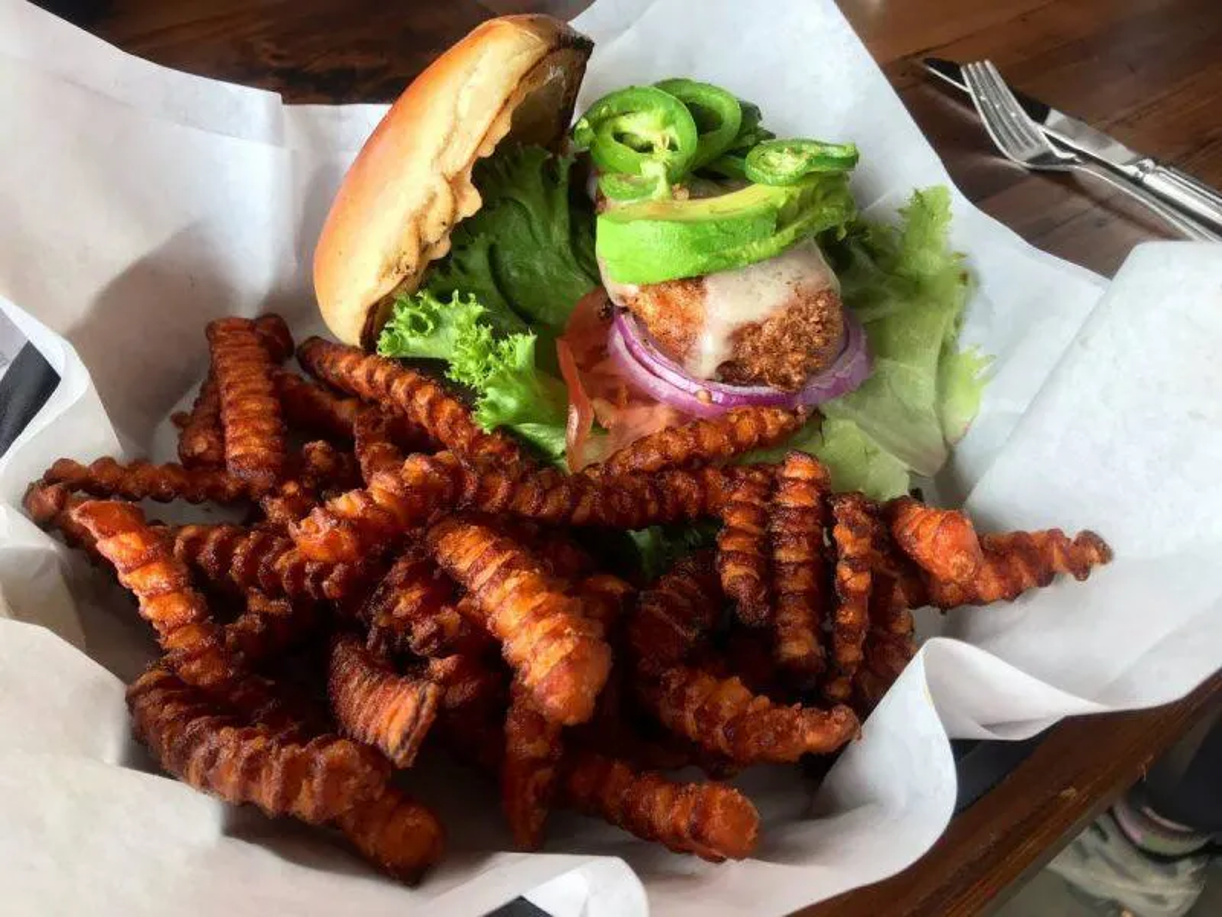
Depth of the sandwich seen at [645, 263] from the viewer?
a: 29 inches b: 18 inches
b
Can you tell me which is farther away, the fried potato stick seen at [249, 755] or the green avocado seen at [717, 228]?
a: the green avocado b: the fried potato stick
a
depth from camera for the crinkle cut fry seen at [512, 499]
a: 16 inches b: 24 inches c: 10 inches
a
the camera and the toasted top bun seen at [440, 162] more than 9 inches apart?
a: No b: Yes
b
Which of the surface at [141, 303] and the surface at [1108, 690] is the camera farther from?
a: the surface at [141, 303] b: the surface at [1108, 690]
a
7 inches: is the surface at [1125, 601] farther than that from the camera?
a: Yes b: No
a
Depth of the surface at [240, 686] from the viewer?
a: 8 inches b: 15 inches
b
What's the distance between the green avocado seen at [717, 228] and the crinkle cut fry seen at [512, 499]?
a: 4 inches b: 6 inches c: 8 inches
a
